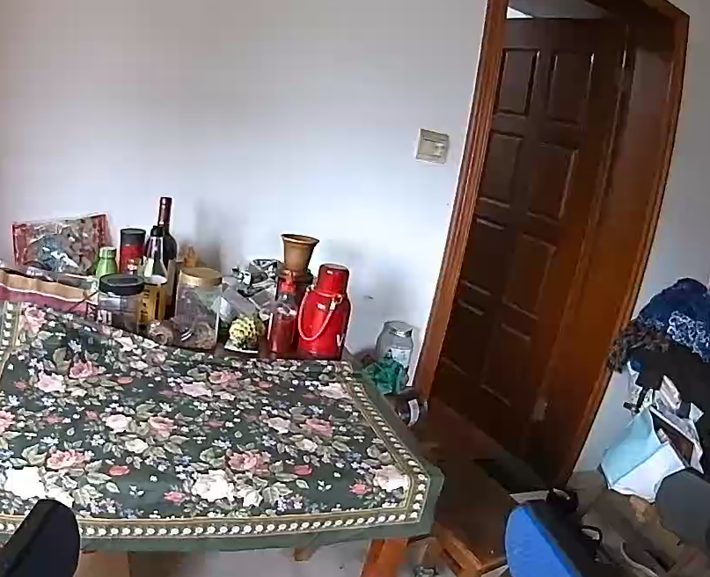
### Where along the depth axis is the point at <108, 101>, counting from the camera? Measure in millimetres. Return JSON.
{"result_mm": 1149}

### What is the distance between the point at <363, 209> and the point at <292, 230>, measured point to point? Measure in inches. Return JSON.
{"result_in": 7.8}

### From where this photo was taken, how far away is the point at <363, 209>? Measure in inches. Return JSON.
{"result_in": 56.8}

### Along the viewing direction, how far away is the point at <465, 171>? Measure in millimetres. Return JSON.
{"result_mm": 1487}

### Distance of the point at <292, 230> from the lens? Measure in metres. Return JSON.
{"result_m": 1.400}

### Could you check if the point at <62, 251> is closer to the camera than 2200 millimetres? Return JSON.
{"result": true}

